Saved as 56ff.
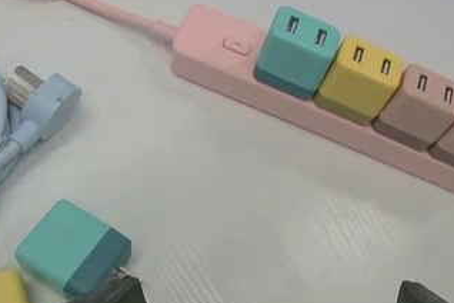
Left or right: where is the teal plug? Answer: Right
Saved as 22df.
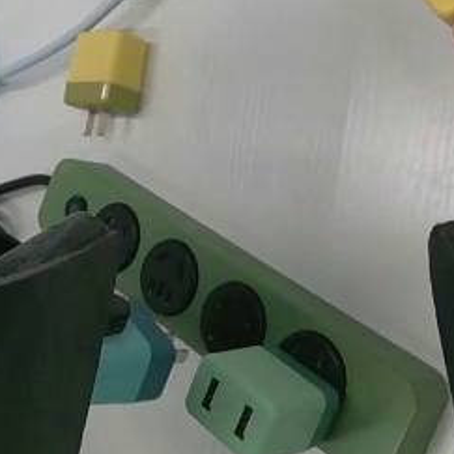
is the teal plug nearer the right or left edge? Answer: Left
